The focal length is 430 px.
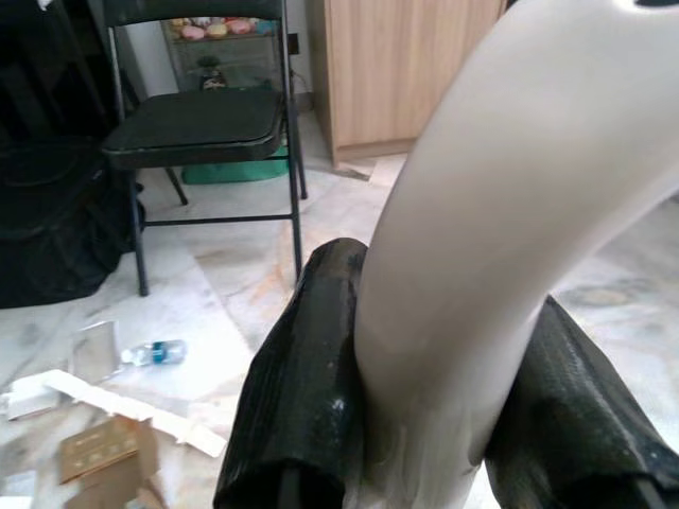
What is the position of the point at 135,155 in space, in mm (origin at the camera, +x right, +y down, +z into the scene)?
(-402, -175, 840)

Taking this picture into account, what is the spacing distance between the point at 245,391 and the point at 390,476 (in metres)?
0.027

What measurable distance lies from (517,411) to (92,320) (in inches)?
44.05

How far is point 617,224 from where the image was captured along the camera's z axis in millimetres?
63

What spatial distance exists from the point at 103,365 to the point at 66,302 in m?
0.243

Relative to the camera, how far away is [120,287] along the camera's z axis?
1070 millimetres

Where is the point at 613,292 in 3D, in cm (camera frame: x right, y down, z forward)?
(68.4, 12.1, 103.0)

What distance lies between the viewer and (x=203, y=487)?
72.0 cm

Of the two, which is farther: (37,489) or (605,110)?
(37,489)

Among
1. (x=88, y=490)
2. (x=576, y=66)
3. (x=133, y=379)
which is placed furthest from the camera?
(x=133, y=379)

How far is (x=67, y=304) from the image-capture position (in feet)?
3.371

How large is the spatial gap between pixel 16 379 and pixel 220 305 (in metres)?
0.434

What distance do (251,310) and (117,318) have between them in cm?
31.7

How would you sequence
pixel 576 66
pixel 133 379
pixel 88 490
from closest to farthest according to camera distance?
pixel 576 66
pixel 88 490
pixel 133 379

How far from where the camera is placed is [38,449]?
0.777 m

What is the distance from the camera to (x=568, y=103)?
0.157 feet

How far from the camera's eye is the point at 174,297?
104.1 cm

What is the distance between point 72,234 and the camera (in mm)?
964

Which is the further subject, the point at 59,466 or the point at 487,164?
the point at 59,466

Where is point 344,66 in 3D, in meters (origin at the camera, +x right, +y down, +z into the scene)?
(0.023, -0.552, 1.313)

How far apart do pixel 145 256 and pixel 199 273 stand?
7.20 inches

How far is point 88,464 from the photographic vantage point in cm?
73.6

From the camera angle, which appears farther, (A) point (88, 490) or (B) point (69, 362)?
(B) point (69, 362)
